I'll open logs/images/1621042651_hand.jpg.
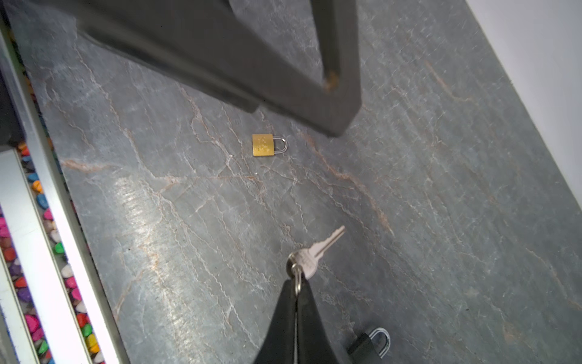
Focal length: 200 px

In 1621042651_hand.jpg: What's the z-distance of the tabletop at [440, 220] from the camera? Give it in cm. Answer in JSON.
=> {"estimate_cm": 30}
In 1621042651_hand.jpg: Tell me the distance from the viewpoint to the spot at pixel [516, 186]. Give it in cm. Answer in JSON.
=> {"estimate_cm": 35}
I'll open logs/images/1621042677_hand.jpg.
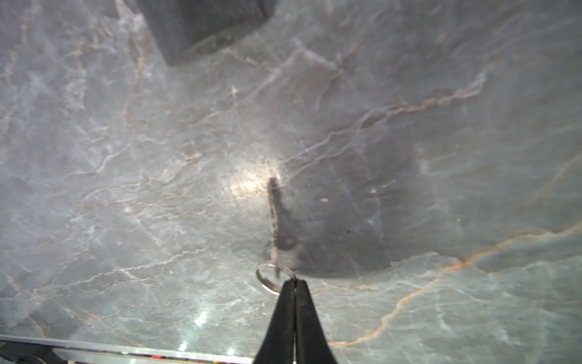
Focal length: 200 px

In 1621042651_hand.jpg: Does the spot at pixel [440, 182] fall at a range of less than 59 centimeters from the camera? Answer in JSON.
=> {"estimate": true}
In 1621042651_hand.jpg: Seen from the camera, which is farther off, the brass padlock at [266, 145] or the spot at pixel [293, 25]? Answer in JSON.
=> {"estimate": "spot at pixel [293, 25]"}
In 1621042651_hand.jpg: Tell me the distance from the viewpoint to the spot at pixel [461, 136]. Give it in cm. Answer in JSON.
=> {"estimate_cm": 34}
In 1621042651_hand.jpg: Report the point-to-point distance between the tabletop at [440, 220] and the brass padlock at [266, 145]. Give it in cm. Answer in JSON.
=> {"estimate_cm": 27}
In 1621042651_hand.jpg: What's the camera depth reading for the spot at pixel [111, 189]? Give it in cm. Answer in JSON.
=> {"estimate_cm": 20}
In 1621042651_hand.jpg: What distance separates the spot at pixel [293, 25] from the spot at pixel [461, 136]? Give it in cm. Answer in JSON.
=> {"estimate_cm": 32}
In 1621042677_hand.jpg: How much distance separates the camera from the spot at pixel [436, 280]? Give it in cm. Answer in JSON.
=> {"estimate_cm": 9}
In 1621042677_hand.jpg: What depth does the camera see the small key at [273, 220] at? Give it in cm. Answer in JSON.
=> {"estimate_cm": 9}
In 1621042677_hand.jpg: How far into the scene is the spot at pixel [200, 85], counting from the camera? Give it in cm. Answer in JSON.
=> {"estimate_cm": 7}
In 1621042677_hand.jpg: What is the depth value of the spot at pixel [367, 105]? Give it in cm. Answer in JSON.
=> {"estimate_cm": 7}
